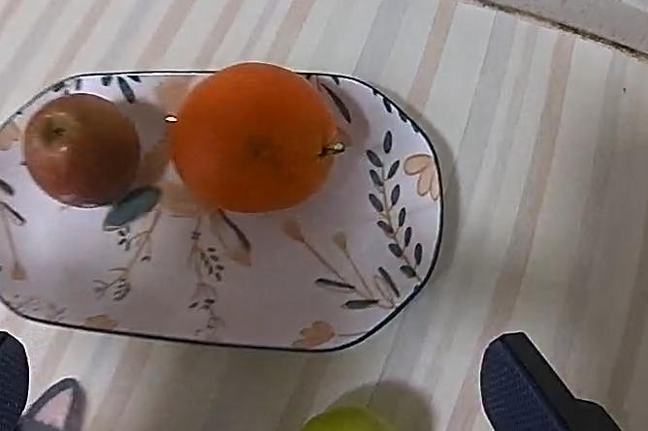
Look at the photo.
Question: I'm curious how wide the brown fruit seen at (81, 141) is. Give it in cm. Reply in plain English.
Answer: Maybe 6.5 cm.

Question: distance camera the white oval plate
Give it in cm. Reply in plain English.
Answer: 31.9 cm.

Question: The brown fruit seen at (81, 141) — depth? Give it in cm. Reply in plain English.
Answer: Depth: 30.7 cm.

